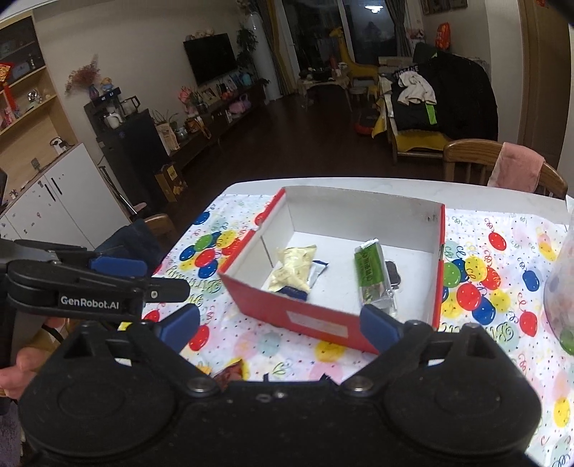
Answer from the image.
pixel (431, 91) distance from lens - 1.377 metres.
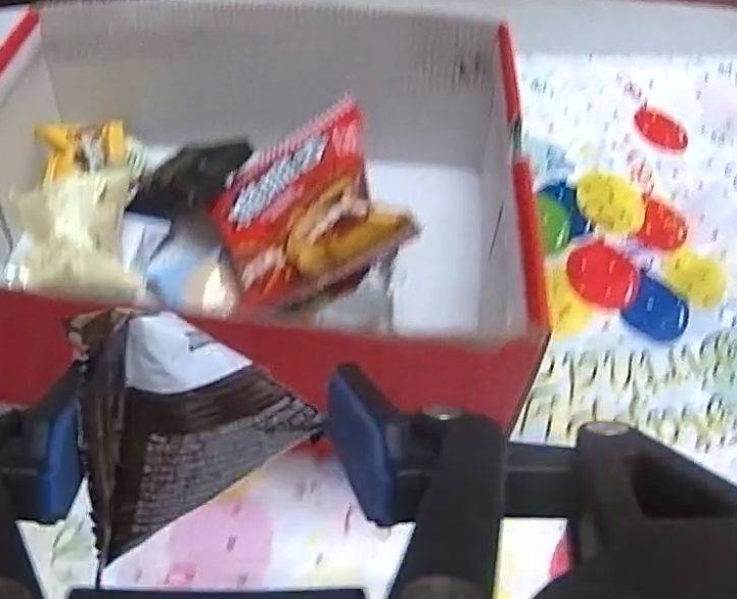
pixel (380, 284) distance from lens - 0.368 metres.
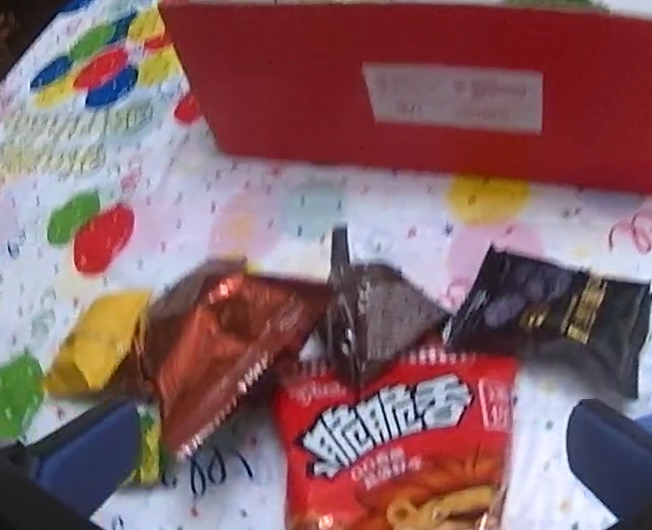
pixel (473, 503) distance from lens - 0.202 metres.
